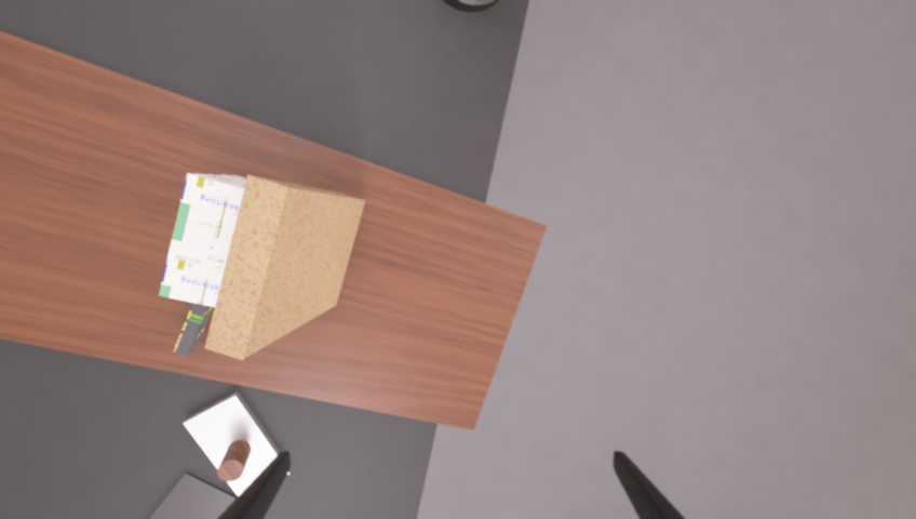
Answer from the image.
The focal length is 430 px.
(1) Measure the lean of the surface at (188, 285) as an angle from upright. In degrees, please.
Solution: 90
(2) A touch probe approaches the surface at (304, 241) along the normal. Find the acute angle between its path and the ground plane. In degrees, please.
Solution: 17
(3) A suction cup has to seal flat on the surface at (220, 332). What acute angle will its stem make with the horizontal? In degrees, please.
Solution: 73
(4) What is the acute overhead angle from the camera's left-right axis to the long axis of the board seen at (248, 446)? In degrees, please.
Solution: 65
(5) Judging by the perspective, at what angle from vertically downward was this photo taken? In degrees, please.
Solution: 17
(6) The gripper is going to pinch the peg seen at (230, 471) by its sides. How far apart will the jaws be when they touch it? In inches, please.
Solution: 0.9
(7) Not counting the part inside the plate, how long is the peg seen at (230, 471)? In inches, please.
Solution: 1.3
